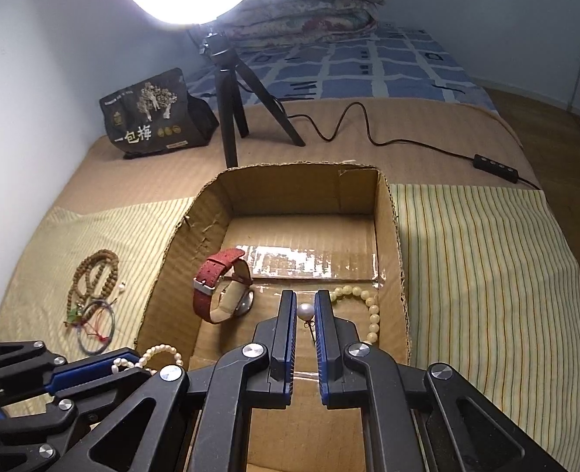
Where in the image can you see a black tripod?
[232,100]

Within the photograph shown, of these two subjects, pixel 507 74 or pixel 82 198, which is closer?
pixel 82 198

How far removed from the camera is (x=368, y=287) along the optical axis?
21.4 cm

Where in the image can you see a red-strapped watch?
(219, 288)

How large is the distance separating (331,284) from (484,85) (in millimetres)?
1665

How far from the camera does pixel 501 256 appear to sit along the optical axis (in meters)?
0.198

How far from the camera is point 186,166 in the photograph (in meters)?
0.403

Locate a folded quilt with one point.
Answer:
(311,5)

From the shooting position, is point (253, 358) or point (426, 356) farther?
point (426, 356)

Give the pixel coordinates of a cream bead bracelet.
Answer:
(373, 309)

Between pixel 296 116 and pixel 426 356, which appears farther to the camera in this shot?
pixel 296 116

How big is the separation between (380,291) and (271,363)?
151 mm

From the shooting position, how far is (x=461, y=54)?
98.8 centimetres

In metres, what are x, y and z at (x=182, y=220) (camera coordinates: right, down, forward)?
(-0.096, -0.013, 0.225)

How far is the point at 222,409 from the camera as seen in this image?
0.055 m

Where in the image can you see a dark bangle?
[97,329]

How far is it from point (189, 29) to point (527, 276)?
4.204ft

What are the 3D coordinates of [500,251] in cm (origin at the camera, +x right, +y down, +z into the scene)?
(20.4, 1.7, 20.1)

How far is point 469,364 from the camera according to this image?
0.512 ft

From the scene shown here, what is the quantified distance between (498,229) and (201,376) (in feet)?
0.940

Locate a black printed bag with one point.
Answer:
(154, 113)

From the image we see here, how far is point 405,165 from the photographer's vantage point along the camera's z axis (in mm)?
307

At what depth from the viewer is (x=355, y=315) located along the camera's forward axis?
20.4 cm
